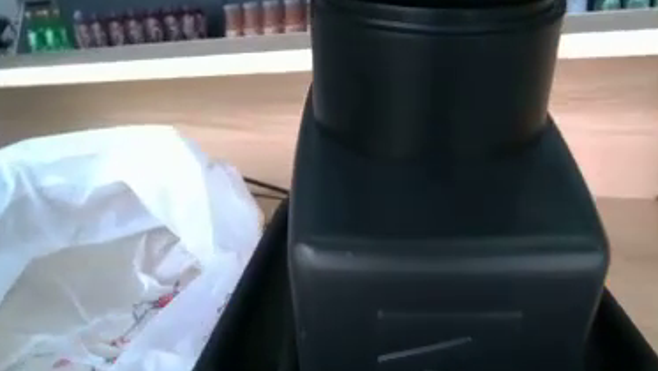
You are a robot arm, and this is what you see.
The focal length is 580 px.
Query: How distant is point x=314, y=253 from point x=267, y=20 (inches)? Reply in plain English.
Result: Roughly 71.1 in in a straight line.
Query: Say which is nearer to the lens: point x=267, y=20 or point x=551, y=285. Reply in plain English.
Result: Point x=551, y=285, I think.
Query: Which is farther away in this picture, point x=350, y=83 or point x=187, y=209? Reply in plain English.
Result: Probably point x=187, y=209.
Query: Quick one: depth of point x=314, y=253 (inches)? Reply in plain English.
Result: Roughly 2.4 in from the viewpoint.
